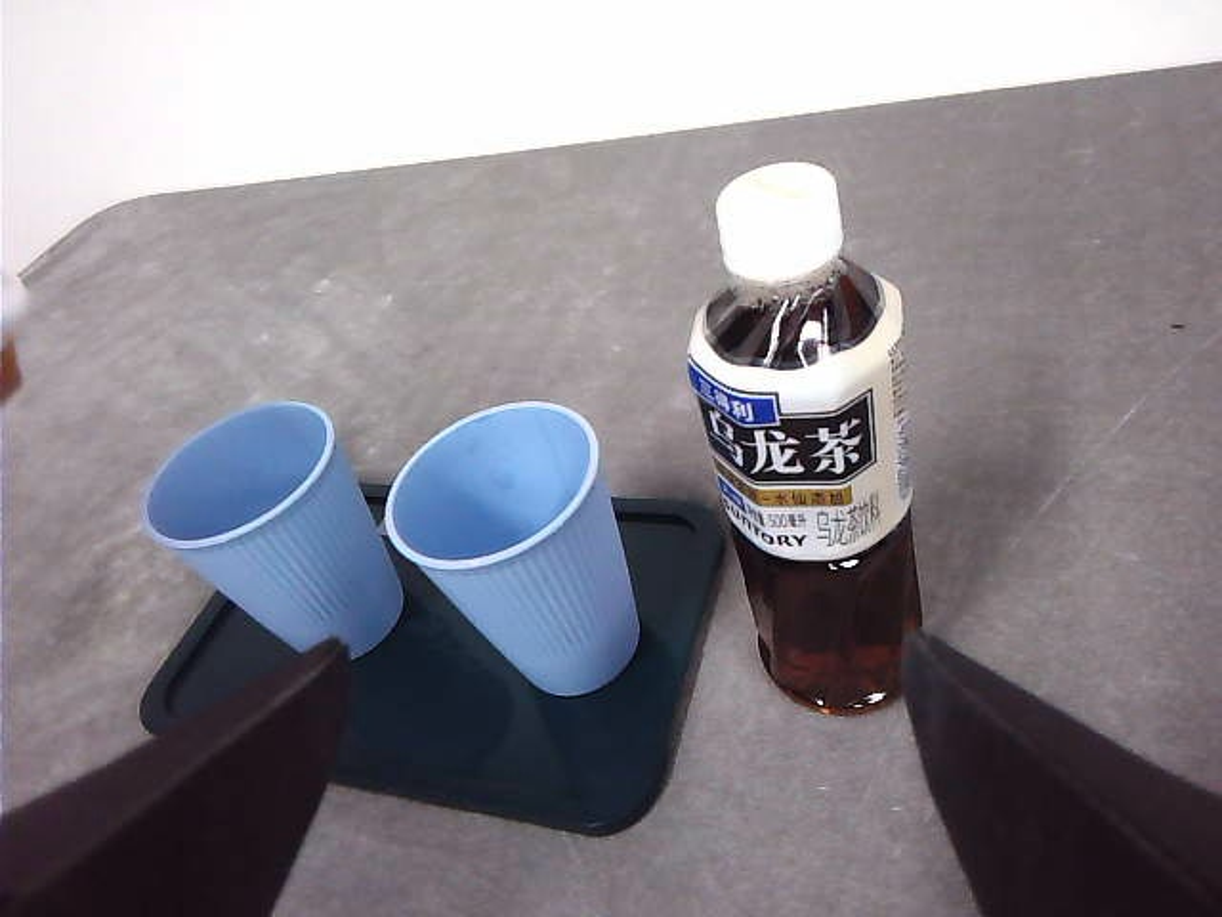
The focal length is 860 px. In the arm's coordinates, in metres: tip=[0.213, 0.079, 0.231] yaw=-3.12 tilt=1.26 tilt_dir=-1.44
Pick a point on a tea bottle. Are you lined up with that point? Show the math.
Tea bottle: pixel (802, 461)
Spot straight below the gripper: below the image
Offset right in the image ≈ 0.030 m
Offset up in the image ≈ 0.105 m
Image right, in the arm's axes = (cos(yaw), sin(yaw)) = (cos(-3.12), sin(-3.12)) = (-1.000, -0.022)
Image up, in the arm's axes = (-sin(yaw), cos(yaw)) = (0.022, -1.000)
Move = offset right × image right + offset up × image up = 0.030 × (-1.000, -0.022) + 0.105 × (0.022, -1.000) = (-0.028, -0.106) m
Goal = tip + move = (0.213, 0.079) + (-0.028, -0.106) = (0.185, -0.027) m
Length of the move = √((-0.028)² + (-0.106)²) = 0.110 m
Lined up (within 0.02 m)? 0.110 ≥ 0.02, so no
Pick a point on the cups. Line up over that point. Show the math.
Cups: pixel (277, 526)
Spot straight below the gripper: below the image
Offset right in the image ≈ -0.173 m
Offset up in the image ≈ 0.167 m
Image right, in the arm's axes = (cos(yaw), sin(yaw)) = (cos(-3.12), sin(-3.12)) = (-1.000, -0.022)
Image up, in the arm's axes = (-sin(yaw), cos(yaw)) = (0.022, -1.000)
Move = offset right × image right + offset up × image up = -0.173 × (-1.000, -0.022) + 0.167 × (0.022, -1.000) = (0.177, -0.163) m
Goal = tip + move = (0.213, 0.079) + (0.177, -0.163) = (0.390, -0.084) m
Length of the move = √(0.177² + (-0.163)²) = 0.241 m
Lined up to begin with (within 0.02 m)? 0.241 ≥ 0.02, so no
